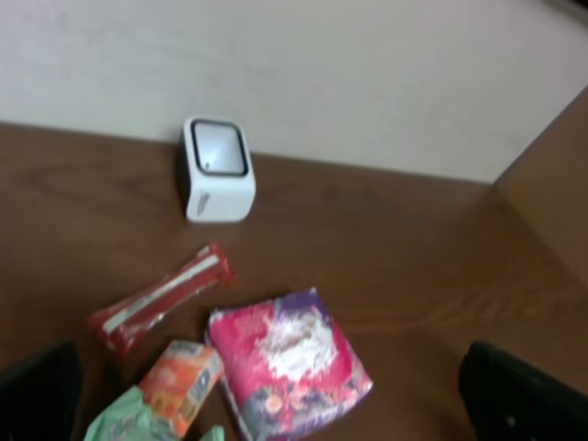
wrist-cam end effector alignment to the orange pack: 0.070 m left and 0.189 m down
claw tip to the red packet at (123, 322) distance: 0.305 m
fingertip distance (the wrapper at (297, 380)): 0.275 m
the orange pack ahead of fingertips along the gripper's axis: 0.172 m
